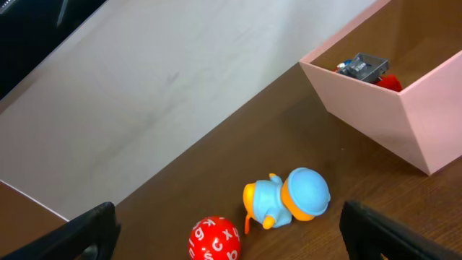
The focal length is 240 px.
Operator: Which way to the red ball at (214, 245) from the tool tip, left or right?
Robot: Left
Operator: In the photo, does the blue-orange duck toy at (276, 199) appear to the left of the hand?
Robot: No
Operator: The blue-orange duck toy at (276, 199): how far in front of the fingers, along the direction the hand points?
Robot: 14 cm
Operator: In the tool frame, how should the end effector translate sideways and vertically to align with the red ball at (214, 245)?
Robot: 2 cm to the left, then 16 cm down
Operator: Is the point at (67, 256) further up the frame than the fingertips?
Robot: No
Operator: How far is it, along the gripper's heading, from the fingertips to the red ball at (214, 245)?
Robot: 11 cm
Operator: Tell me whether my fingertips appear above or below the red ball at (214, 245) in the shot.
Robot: Above
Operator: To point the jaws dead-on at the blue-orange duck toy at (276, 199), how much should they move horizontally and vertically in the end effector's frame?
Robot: 5 cm to the right, then 12 cm down
